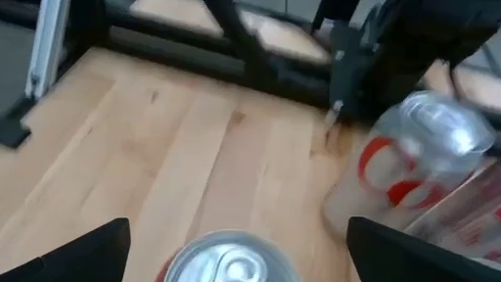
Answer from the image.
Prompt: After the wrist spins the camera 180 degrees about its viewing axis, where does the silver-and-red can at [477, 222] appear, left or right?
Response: left

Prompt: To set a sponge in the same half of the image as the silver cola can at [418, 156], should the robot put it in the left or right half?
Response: right

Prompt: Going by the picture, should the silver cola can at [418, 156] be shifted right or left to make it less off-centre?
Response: left

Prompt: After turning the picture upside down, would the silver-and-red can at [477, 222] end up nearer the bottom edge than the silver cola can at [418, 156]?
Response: no

